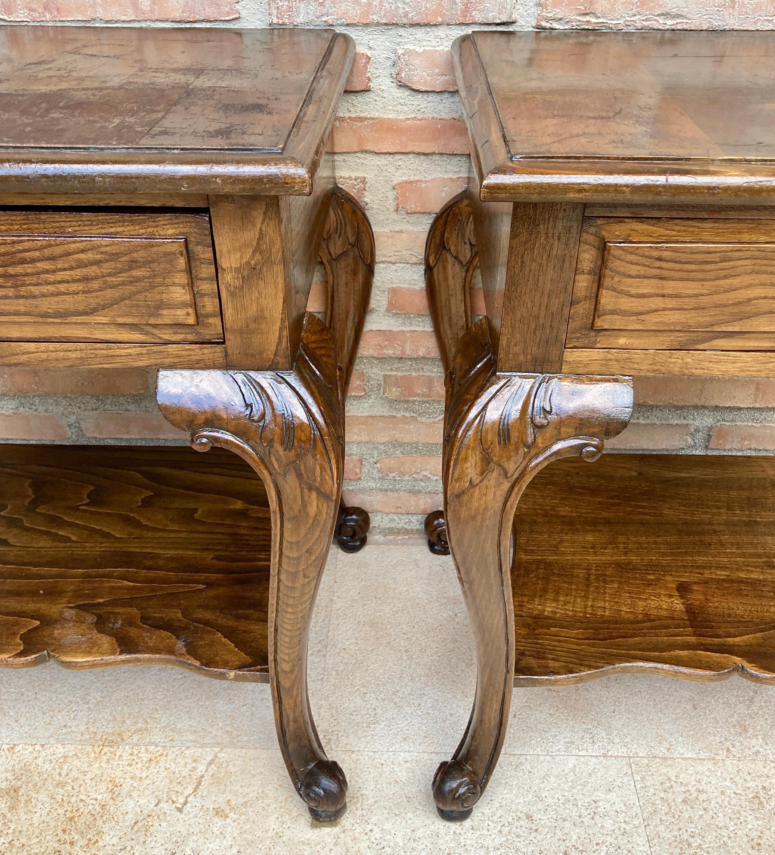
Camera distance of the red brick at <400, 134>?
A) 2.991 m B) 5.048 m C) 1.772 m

C

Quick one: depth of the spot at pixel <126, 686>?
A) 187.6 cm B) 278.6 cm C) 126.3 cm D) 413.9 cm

A

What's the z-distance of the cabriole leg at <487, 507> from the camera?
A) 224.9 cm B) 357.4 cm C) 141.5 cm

C

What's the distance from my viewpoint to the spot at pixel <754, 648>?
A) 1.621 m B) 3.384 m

A

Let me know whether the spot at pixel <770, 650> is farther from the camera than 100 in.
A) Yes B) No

B

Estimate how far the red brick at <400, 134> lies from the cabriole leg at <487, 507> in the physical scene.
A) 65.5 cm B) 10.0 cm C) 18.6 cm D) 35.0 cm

A

